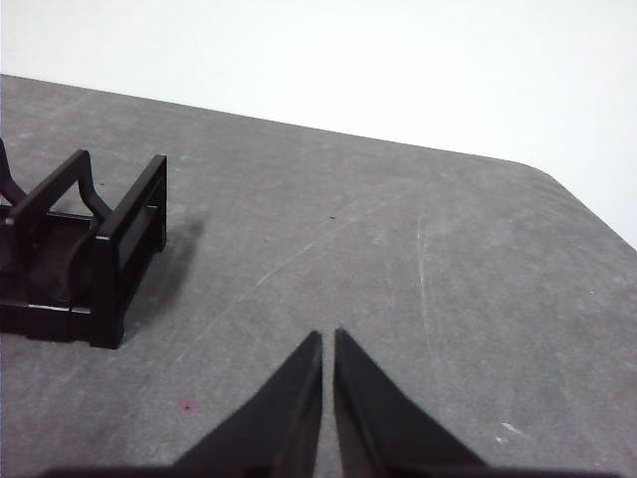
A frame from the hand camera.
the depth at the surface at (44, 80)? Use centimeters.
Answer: 65.3 centimeters.
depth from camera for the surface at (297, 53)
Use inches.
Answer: 25.3 inches.
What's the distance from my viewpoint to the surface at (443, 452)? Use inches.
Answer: 2.7 inches.
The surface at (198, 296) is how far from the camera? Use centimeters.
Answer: 32.2 centimeters.
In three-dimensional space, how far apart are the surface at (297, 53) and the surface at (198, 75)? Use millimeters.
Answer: 147 millimeters.
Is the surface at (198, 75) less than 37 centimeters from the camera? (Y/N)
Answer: N.
